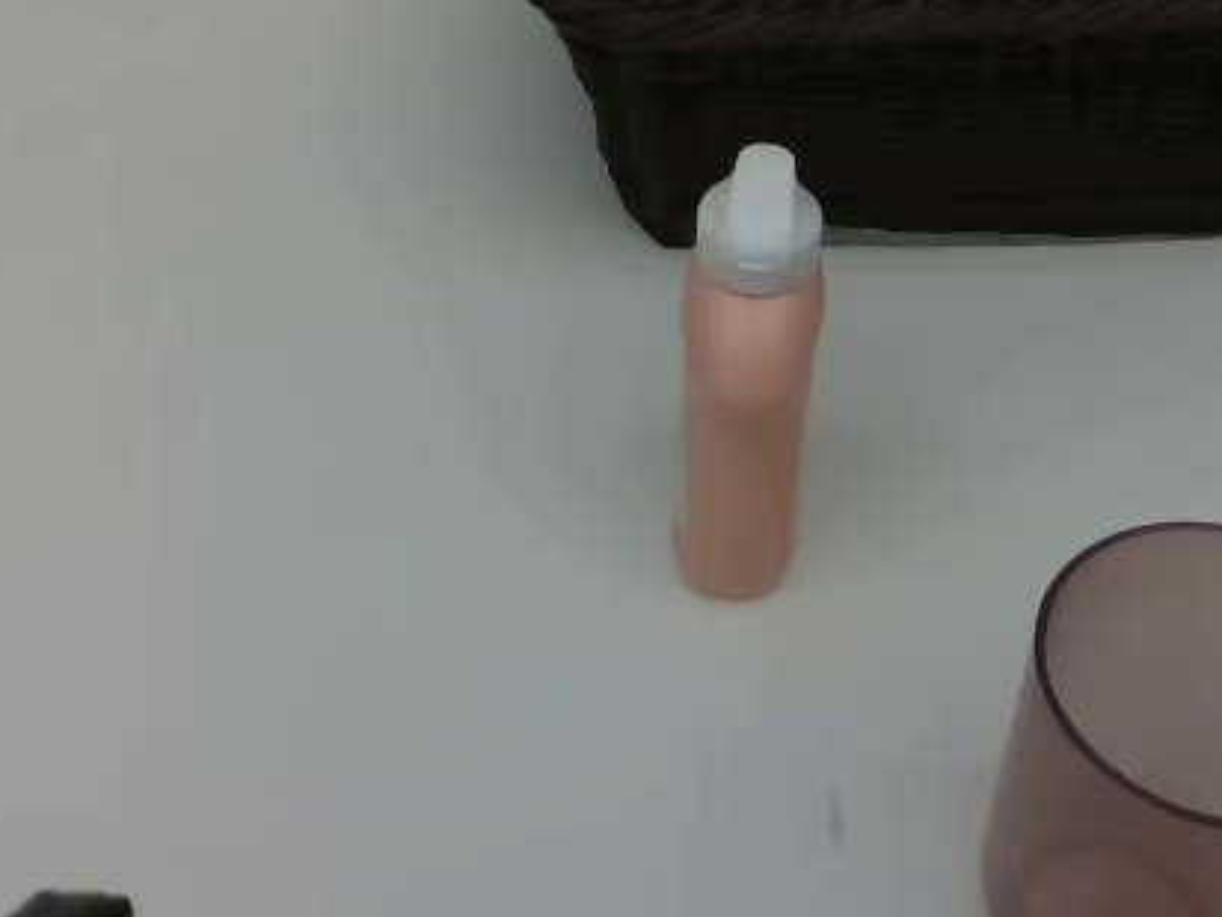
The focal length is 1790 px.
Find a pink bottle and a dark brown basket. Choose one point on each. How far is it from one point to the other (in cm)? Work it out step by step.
Pink bottle: at (757, 283), depth ≈ 39.7 cm
Dark brown basket: at (1012, 1), depth ≈ 47.1 cm
Difference in the image plane ≈ 10.8 cm
Depth difference = 47.1 - 39.7 = 7.4 cm
Distance = √(difference in the image plane² + depth difference²) = √(10.8² + 7.4²) = 13.1 cm
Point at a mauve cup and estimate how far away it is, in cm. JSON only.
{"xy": [1217, 713], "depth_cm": 39.2}
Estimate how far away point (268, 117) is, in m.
0.589
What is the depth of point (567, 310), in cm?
53.8
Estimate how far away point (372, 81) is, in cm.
60.2
